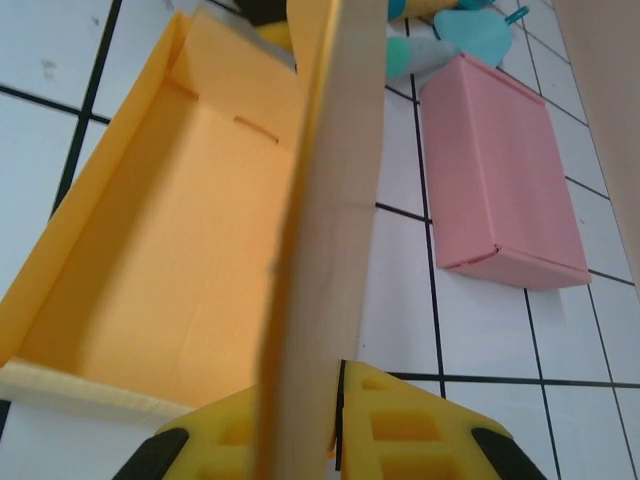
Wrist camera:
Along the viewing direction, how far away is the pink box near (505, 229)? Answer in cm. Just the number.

23.3

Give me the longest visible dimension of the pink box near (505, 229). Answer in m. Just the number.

0.168

